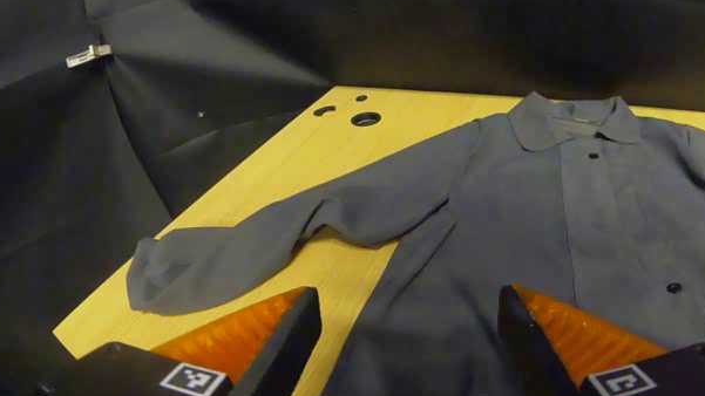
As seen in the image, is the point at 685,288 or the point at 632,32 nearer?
the point at 685,288

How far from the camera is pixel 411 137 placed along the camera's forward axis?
544mm

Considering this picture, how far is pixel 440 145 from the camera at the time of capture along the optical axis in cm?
49.8

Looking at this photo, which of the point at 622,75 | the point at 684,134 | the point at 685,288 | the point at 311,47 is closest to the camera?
the point at 685,288

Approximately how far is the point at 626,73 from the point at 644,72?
3.2 cm

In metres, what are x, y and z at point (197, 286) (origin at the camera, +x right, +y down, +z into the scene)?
(-0.163, 0.111, 0.364)

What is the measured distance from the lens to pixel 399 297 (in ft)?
1.07

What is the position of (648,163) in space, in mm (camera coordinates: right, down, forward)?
(377, -32, 374)

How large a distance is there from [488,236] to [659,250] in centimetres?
17.9

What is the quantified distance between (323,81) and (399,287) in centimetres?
57.2

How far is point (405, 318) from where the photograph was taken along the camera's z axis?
12.06 inches

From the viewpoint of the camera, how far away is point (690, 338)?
7.41 inches

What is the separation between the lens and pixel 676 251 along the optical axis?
26.2cm

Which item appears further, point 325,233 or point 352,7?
point 352,7

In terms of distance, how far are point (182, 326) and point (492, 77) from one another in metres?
0.61

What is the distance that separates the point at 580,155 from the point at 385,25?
1.303 ft

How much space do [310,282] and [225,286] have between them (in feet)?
0.30

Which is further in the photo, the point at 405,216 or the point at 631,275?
the point at 405,216

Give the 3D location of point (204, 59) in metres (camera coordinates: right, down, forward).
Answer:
(-0.326, -0.314, 0.706)

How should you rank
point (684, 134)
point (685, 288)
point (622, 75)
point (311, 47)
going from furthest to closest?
point (311, 47) → point (622, 75) → point (684, 134) → point (685, 288)

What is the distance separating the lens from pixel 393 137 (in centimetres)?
55.2

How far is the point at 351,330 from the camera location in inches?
11.96

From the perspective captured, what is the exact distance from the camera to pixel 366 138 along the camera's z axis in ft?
1.86
